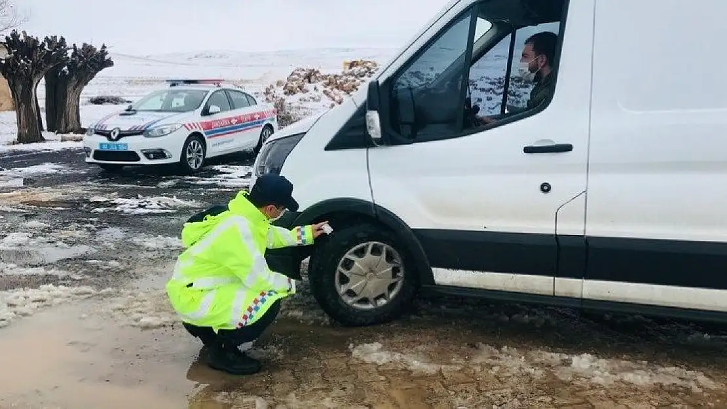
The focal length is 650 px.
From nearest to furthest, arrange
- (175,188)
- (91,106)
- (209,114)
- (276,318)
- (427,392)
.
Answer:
1. (427,392)
2. (276,318)
3. (175,188)
4. (209,114)
5. (91,106)

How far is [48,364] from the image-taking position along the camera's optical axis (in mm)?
3770

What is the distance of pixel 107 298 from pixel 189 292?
1.72 meters

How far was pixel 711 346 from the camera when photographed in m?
3.99

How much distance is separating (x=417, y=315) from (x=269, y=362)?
1.18m

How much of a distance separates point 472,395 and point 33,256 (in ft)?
14.5

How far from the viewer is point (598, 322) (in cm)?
436

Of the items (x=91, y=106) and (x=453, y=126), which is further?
(x=91, y=106)

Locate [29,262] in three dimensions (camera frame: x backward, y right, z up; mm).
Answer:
(-5746, -2940, -507)

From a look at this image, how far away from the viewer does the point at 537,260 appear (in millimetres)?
3701

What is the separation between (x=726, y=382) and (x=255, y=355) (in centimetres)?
262

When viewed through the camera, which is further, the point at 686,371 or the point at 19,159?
the point at 19,159

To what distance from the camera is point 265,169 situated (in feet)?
15.0

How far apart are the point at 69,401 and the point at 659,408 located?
298 centimetres

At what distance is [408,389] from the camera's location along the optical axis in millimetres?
3455

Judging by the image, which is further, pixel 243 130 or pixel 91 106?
pixel 91 106

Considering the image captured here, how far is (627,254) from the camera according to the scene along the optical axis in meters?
3.52

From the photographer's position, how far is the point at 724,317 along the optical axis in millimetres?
3465

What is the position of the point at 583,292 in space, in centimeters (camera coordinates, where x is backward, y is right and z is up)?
(-366, 123, -49)

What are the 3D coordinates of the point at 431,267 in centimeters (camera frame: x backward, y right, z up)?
(-397, 41, -38)

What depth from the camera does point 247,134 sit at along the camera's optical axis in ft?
42.0

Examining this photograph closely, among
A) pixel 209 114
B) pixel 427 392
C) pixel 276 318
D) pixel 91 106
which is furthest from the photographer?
pixel 91 106

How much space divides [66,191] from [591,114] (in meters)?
8.01
